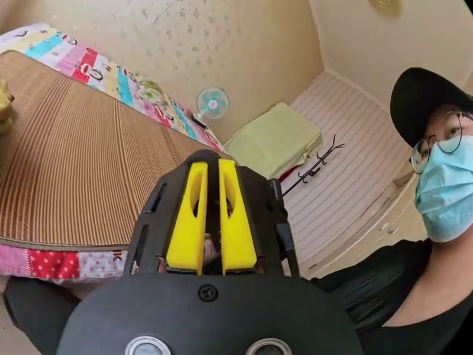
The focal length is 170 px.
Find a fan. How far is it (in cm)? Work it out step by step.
Pixel: (212, 102)
Opposite edges: (196, 103), (228, 103)
Size in the image = 228 - 196 = 32 px
Physical size ~ 37.7 cm
Depth = focal length * physical size / size in the image = 170 * 37.7 / 32 = 200.3 cm
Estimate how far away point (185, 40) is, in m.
1.458
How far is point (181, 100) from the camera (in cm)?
195.6
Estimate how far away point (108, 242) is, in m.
0.336
